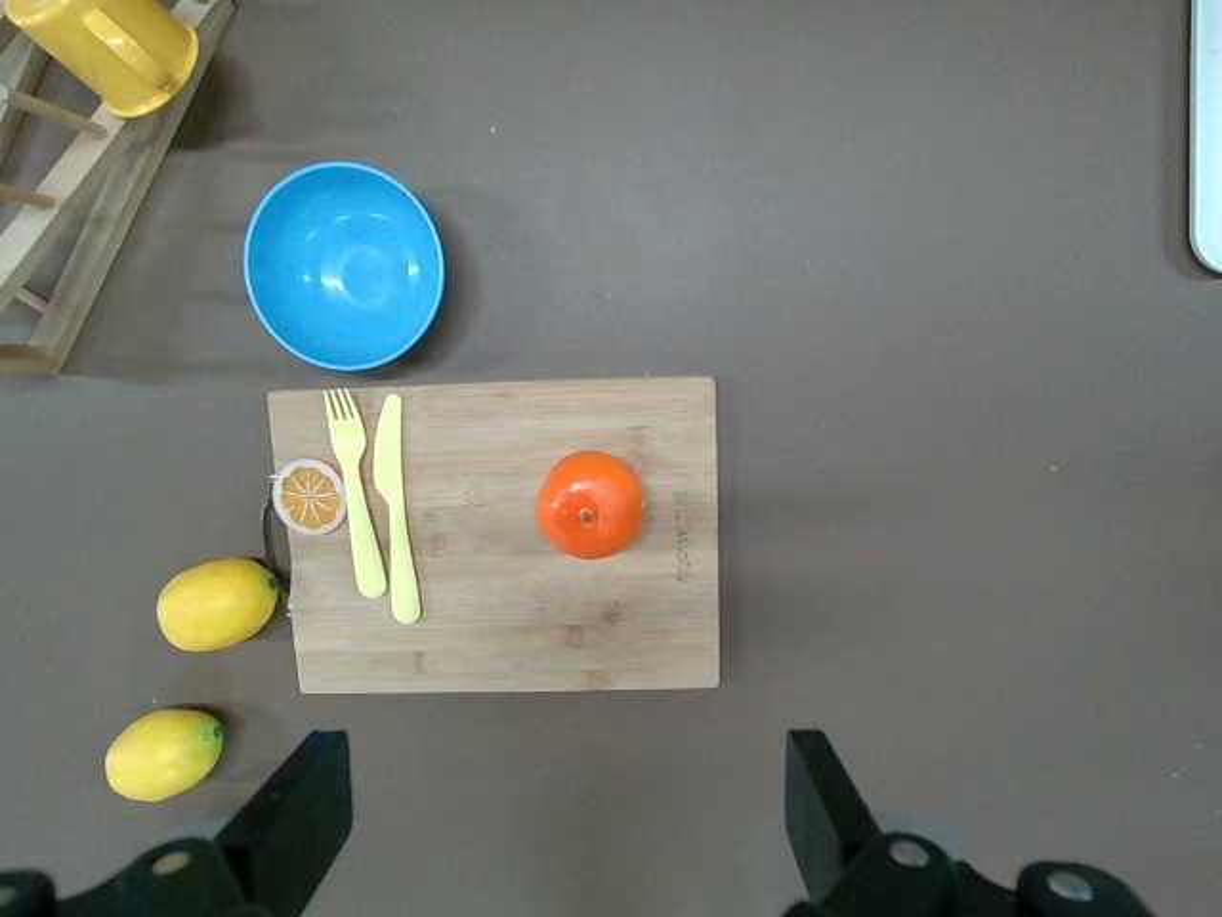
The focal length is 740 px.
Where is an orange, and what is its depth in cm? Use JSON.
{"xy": [592, 497], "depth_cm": 48.5}
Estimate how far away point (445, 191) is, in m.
0.529
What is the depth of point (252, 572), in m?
0.541
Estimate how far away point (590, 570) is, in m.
0.553
